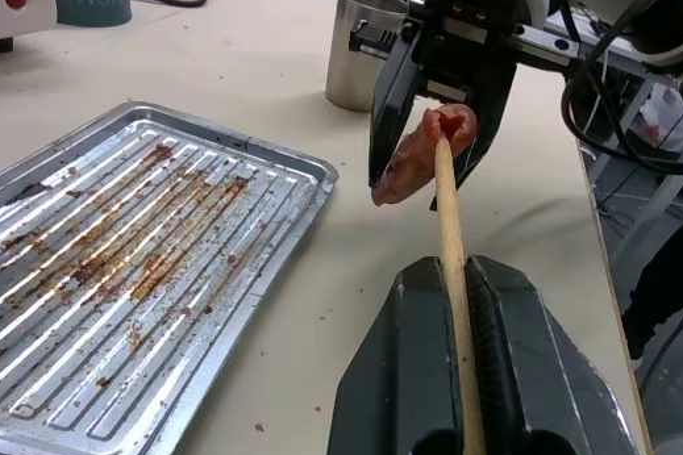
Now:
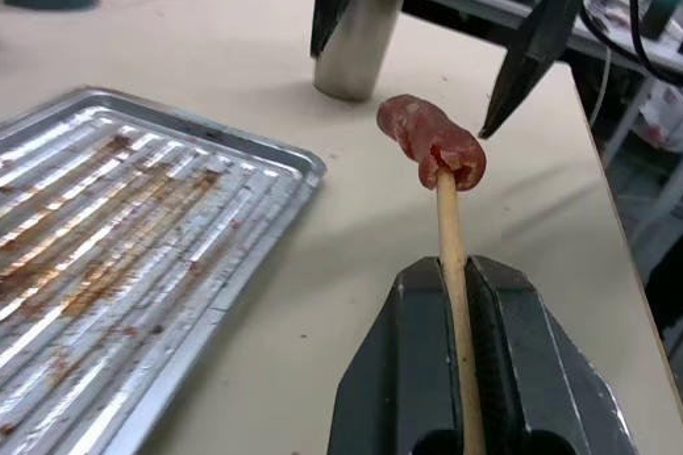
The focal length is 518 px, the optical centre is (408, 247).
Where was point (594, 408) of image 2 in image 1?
on the gripper
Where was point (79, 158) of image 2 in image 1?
[130, 165]
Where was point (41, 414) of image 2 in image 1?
[127, 371]
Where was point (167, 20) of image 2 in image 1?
[192, 33]
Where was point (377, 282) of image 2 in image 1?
[382, 274]
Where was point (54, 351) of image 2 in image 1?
[129, 325]
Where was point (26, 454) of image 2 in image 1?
[121, 398]
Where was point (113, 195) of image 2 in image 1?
[160, 198]
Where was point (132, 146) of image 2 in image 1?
[172, 154]
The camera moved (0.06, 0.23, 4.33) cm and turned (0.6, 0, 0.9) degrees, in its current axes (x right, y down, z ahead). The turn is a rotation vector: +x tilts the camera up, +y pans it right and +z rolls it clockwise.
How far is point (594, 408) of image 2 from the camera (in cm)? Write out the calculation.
Same point in image 1: it moves with the camera, so can't triangulate
Depth ≈ 6.2 cm
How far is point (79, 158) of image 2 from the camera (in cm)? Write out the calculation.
Same point in image 1: (130, 165)
Lens distortion: small
With the camera's turn undone = (130, 165) rotated by (-0.6, 0, -0.9) degrees = (129, 175)
Disparity in x = 129 − 79 = 50 px
Pixels from centre = 129 − 408 = -279 px
Depth = (focal length × move right − pixels from centre × move ahead) ÷ disparity = (518 × 0.06 − (-279) × 4.33) ÷ 50 = (31.08 − (-1208.07)) ÷ 50 = 1239.15 ÷ 50 = 24.8 cm
